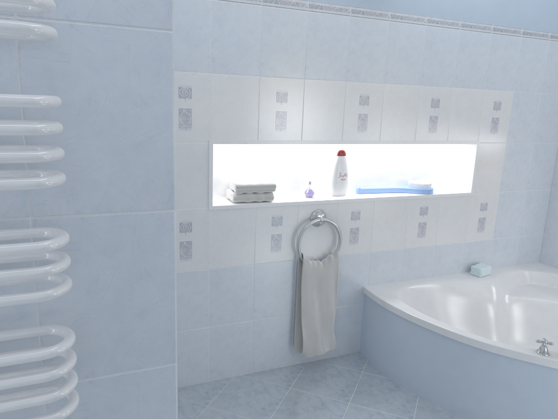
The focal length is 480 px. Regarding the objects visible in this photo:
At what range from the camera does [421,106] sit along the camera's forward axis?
113 inches

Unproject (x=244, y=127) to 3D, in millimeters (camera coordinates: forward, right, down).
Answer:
(2468, -177, -419)

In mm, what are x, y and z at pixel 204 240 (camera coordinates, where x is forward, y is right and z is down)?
(2514, -390, 163)

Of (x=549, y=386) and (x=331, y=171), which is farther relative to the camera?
(x=331, y=171)

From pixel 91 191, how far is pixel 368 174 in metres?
2.37

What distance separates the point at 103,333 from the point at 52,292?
213mm

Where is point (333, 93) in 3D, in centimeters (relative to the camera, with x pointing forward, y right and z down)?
(263, 29, -63)

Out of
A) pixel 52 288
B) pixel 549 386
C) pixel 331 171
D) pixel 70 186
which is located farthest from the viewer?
pixel 331 171

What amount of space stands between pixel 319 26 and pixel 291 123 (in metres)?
0.52

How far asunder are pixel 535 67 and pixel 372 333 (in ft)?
6.67

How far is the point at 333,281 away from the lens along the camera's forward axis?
9.25ft

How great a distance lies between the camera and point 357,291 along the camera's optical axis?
2986 millimetres

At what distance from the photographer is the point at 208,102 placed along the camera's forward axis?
2368 millimetres

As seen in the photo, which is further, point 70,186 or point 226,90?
point 226,90

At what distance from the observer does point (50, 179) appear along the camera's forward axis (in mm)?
734

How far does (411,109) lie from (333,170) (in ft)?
1.92

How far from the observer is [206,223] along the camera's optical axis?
250cm

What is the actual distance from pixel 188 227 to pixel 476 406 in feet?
5.60

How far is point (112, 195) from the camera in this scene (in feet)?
2.94

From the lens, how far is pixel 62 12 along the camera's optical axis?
2.63 feet

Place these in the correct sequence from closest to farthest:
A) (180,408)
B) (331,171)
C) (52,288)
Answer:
(52,288)
(180,408)
(331,171)

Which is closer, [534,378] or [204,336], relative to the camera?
[534,378]

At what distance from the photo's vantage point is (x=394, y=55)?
2.73 metres
